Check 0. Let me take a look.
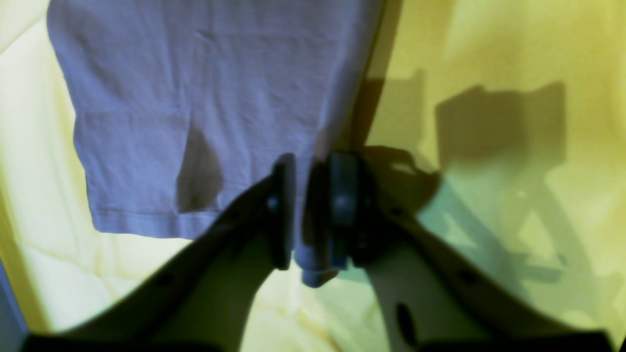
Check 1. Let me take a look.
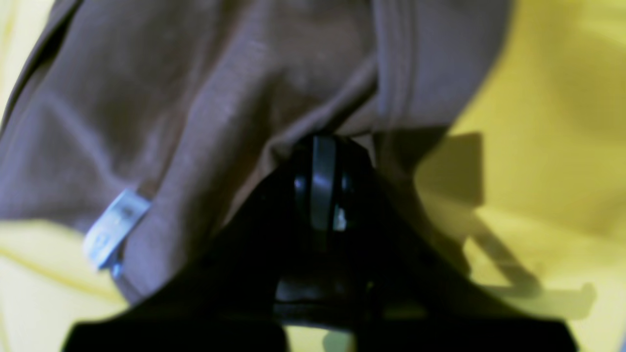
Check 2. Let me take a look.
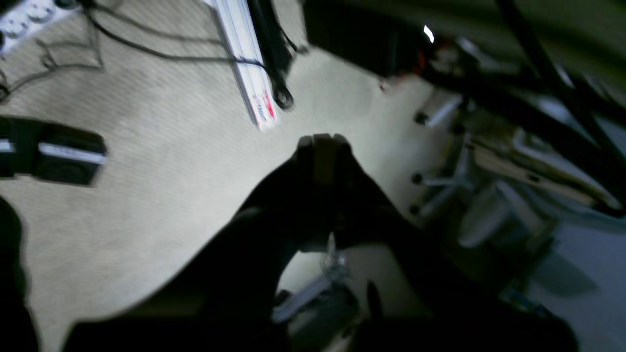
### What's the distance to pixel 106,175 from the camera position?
24.8 inches

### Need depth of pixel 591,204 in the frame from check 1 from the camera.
4.2 inches

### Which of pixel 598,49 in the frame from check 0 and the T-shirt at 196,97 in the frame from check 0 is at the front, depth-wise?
pixel 598,49 in the frame from check 0

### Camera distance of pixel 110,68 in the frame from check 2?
20.6 inches

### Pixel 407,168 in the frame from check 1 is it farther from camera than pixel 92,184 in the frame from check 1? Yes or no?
no

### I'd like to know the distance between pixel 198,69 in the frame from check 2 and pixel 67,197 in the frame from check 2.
16.8 inches

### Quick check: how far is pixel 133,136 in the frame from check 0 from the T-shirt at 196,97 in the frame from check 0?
2.9 inches

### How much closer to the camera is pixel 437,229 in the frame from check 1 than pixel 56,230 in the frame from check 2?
20.0 inches

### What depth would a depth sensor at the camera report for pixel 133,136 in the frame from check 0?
7.8 inches

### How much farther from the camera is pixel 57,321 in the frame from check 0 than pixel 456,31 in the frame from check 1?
9.4 inches

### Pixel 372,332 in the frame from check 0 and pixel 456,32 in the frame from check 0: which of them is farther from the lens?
pixel 372,332 in the frame from check 0

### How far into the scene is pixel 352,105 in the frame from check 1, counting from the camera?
4.8 inches

